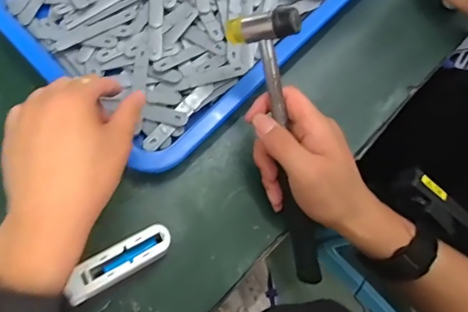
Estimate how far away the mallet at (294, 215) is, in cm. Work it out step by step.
Endpoints: (282, 5), (303, 282)
True span: about 24.5 cm
Span in pixels = sqrt((303 - 282)^2 + (282 - 5)^2) = 278 px
Focal length: about 420 px
Depth = focal length * true span / span in pixels = 420 * 24.5 / 278 = 37.0 cm
